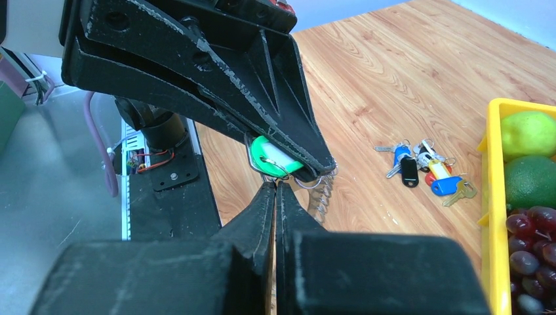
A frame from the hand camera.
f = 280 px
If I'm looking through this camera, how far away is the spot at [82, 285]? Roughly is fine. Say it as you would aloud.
thirty-one millimetres
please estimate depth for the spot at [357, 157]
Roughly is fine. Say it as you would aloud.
four hundred thirty-one millimetres
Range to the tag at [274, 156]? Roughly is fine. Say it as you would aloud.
one hundred thirty-nine millimetres
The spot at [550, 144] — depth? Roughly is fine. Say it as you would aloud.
three hundred thirty-eight millimetres
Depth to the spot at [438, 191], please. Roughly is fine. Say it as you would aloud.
three hundred seventy-five millimetres
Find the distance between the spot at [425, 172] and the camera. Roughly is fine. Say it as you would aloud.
four hundred one millimetres
